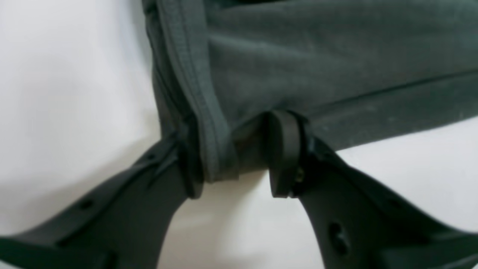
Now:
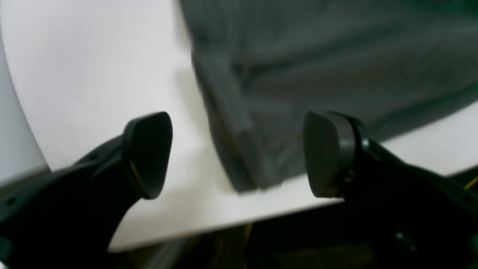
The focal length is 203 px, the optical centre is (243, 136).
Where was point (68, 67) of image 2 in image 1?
out of view
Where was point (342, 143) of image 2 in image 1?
on the gripper
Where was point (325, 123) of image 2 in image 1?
on the gripper
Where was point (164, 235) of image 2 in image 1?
out of view
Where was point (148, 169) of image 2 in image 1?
on the gripper
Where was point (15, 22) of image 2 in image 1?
out of view
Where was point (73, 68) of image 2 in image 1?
out of view
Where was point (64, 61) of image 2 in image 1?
out of view
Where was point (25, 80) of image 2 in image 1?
out of view
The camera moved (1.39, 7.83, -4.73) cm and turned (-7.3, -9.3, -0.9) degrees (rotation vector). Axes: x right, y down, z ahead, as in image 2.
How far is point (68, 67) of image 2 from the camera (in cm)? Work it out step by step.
Same point in image 1: out of view, so can't triangulate
Depth ≈ 22.6 cm
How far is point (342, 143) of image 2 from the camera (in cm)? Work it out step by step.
Same point in image 1: it moves with the camera, so can't triangulate
Depth ≈ 6.6 cm
